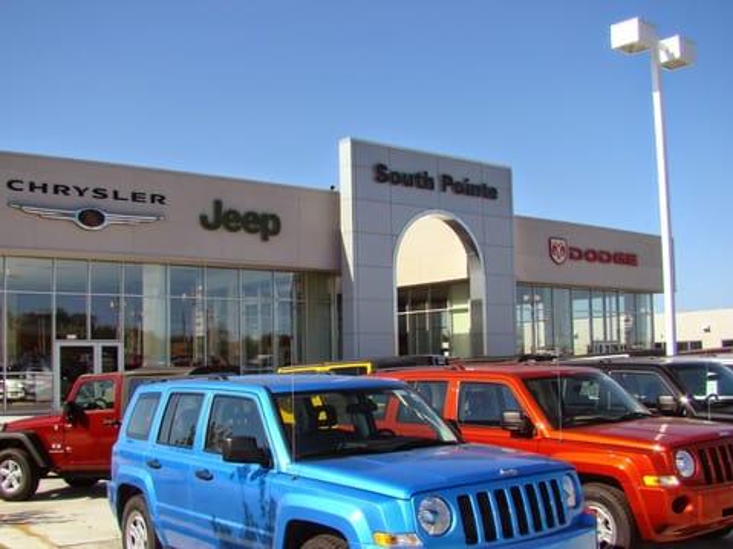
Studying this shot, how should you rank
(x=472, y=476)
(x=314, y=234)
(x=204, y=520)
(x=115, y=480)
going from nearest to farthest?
(x=472, y=476) → (x=204, y=520) → (x=115, y=480) → (x=314, y=234)

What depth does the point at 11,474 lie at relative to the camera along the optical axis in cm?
1236

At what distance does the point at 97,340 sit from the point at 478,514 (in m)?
23.6

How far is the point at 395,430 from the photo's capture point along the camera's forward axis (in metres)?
6.76

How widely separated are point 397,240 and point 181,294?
776 cm

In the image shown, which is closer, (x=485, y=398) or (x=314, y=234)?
(x=485, y=398)

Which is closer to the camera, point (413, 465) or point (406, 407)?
point (413, 465)

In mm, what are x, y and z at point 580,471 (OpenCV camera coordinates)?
(1875, 1728, 7804)

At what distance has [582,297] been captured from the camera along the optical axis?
41.3 m

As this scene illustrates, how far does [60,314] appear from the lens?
26.7 m

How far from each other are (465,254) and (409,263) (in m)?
4.25

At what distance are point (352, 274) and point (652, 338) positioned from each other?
73.0ft

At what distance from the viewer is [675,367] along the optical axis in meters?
11.2

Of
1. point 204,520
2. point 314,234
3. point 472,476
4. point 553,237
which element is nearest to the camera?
point 472,476

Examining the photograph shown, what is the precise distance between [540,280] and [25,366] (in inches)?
831

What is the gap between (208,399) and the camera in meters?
6.98

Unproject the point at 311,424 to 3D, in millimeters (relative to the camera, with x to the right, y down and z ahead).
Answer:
(-395, 1075, 6349)

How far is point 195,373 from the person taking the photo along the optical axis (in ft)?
41.4

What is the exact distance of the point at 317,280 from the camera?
32.0 meters

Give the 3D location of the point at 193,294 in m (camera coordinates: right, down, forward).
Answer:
(-5.70, 0.66, 29.14)

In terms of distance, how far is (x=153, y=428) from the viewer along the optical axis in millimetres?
7536

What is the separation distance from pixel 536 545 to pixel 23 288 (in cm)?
2360
